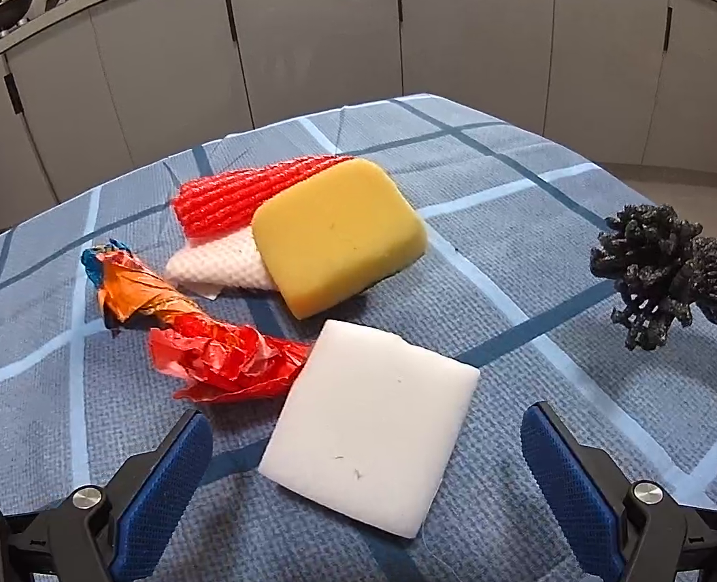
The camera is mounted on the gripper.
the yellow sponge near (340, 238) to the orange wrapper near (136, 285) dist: 10.6 cm.
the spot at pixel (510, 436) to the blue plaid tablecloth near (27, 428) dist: 22.6 cm.
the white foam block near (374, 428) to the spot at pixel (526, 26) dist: 116.6 cm.
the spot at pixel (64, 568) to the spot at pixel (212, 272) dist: 17.0 cm.
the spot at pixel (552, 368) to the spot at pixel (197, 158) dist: 32.3 cm.
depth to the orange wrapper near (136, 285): 18.9 cm.
